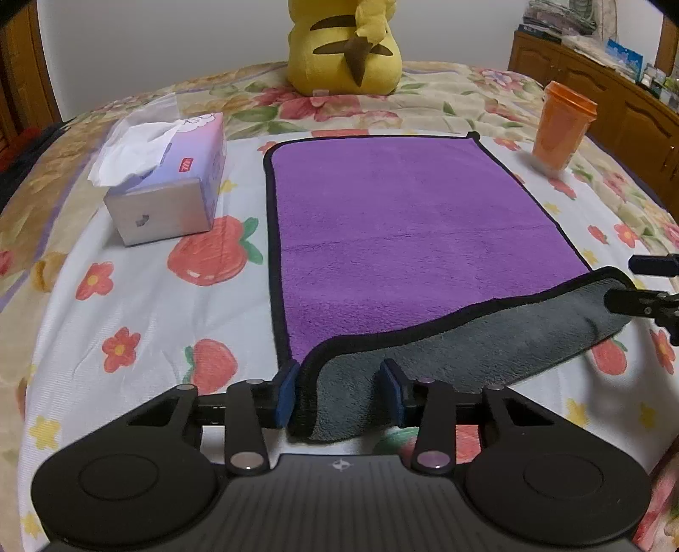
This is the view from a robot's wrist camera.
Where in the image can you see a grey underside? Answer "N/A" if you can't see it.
(467,353)

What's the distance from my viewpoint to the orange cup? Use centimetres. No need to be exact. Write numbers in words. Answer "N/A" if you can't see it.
Thirty centimetres.

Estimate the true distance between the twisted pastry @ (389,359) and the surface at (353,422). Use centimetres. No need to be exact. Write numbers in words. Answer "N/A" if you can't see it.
N/A

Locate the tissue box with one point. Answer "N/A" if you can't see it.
(170,191)

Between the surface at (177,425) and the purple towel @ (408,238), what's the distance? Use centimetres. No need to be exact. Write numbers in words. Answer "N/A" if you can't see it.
Twenty-two centimetres.

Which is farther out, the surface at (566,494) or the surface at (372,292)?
The surface at (372,292).

